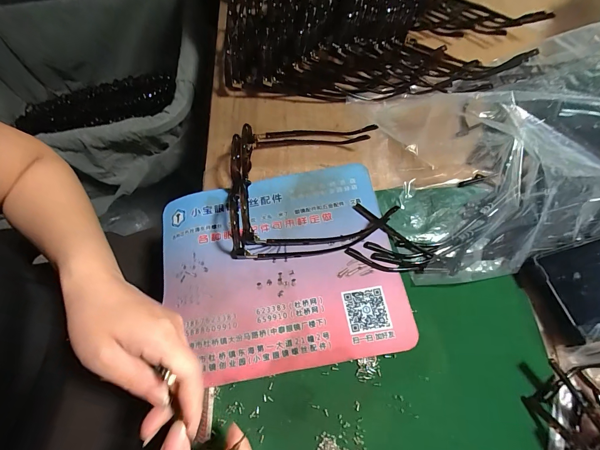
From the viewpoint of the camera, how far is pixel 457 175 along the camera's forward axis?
0.33 m

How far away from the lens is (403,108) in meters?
0.38

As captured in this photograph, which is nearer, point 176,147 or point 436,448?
point 436,448

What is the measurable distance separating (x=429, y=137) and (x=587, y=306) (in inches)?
8.65

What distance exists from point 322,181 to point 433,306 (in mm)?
168

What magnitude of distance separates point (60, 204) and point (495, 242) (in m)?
0.41

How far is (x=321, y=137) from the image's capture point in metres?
0.37

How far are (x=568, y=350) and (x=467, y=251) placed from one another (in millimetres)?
109

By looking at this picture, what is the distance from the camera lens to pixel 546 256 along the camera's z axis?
0.888 feet

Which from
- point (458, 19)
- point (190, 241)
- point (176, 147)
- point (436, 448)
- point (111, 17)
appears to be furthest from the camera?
point (111, 17)

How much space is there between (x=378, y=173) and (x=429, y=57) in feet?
0.52

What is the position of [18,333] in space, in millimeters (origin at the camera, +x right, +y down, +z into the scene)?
(-291, 111, 312)

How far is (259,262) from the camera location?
305 millimetres

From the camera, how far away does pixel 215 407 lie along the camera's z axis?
10.01 inches

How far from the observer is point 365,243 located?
1.000 ft

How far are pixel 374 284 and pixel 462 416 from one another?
0.12m

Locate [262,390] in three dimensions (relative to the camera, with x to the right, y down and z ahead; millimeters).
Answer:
(-32, 141, 258)

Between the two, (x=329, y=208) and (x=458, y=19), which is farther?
(x=458, y=19)

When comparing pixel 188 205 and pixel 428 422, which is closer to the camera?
pixel 428 422

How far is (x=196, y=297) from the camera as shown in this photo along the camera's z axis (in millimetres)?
291

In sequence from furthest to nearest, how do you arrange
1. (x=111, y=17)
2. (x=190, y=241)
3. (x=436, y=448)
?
(x=111, y=17) > (x=190, y=241) > (x=436, y=448)

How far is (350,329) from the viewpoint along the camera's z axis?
10.62 inches

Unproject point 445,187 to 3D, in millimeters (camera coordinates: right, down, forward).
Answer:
(159, -41, 330)
